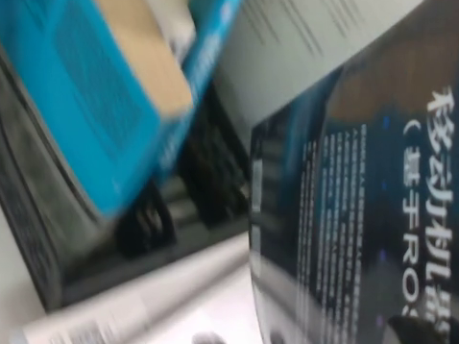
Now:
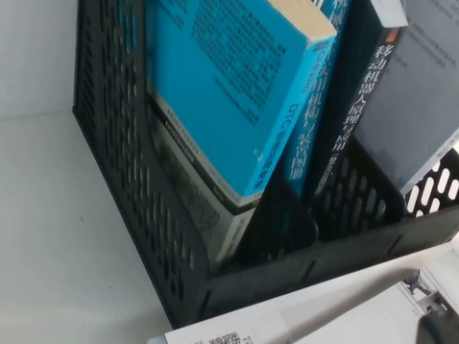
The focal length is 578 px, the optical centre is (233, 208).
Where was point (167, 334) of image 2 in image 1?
[26, 329]
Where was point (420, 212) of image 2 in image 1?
hidden
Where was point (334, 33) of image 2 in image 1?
[190, 101]
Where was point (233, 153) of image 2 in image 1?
[93, 174]
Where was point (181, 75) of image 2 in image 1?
[39, 78]
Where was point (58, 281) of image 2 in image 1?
out of view
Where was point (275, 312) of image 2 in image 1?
[136, 296]
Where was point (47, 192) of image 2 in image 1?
out of view
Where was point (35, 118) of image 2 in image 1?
out of view
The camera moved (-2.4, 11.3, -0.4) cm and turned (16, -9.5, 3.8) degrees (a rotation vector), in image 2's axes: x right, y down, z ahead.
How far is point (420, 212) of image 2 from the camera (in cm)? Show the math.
Match in image 1: hidden, so can't triangulate
Depth by eye: about 52.4 cm
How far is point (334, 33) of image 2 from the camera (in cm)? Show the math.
Match in image 1: (190, 101)
Lens distortion: small
With the camera's turn undone = (190, 101) rotated by (-16, 9.5, -3.8) degrees = (285, 264)
Parallax in y = 264 - 33 = 231 px
Pixels from centre = 264 - 208 = 56 px
Depth = (focal length * move down - pixels from centre * move ahead) / parallax = (578 * 11.3 - 56 * (-0.4)) / 231 = (6531.4 - (-22.4)) / 231 = 6553.8 / 231 = 28.4 cm
